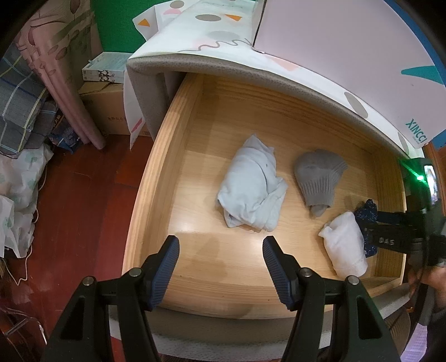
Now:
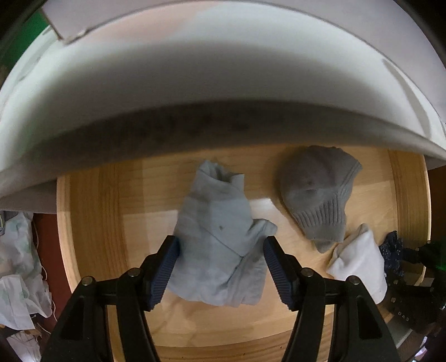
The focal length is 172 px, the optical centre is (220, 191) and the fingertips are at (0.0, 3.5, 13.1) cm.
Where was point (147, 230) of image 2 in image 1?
[203, 166]
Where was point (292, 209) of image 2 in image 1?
[300, 180]
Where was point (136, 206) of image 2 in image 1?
[199, 148]
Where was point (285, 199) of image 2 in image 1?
[296, 172]
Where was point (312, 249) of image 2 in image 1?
[309, 216]
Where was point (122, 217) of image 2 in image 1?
[187, 151]
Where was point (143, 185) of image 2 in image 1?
[208, 139]
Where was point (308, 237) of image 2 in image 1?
[308, 203]
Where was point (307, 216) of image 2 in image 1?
[309, 185]
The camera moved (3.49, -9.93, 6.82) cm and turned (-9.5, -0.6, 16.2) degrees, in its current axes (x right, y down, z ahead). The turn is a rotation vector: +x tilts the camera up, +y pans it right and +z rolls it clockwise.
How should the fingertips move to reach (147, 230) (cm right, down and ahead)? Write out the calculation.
In image 1: (203, 166)
Lens distortion: small
Without the rotation = (203, 166) rotated by (9.5, 0.6, -16.2) degrees = (194, 142)
Disparity in y = 142 - 230 = -88 px
Pixels from centre = 142 - 191 = -49 px
Depth = (focal length * move down - pixels from centre * move ahead) / disparity = (172 * (-9.93) - (-49) * 6.82) / (-88) = (-1707.96 - (-334.18)) / (-88) = -1373.78 / (-88) = 15.6 cm
Right of the camera ~ -7.3 cm
Down from the camera ~ 3.9 cm
Offset = (right, down, depth) - fingertips = (-7.3, 3.9, 15.6) - (0.0, 3.5, 13.1) = (-7.3, 0.4, 2.5) cm
If I closed now, would that point be between the fingertips? no
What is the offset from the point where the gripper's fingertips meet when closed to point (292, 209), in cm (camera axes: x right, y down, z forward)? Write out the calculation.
In image 1: (300, 180)
Lens distortion: too large to triangulate
Depth by eye ~ 14.5 cm
Right of the camera ~ 6.5 cm
Down from the camera ~ 1.7 cm
Offset = (right, down, depth) - fingertips = (6.5, 1.7, 14.5) - (0.0, 3.5, 13.1) = (6.5, -1.8, 1.4) cm
If I closed now, would that point be between the fingertips? no
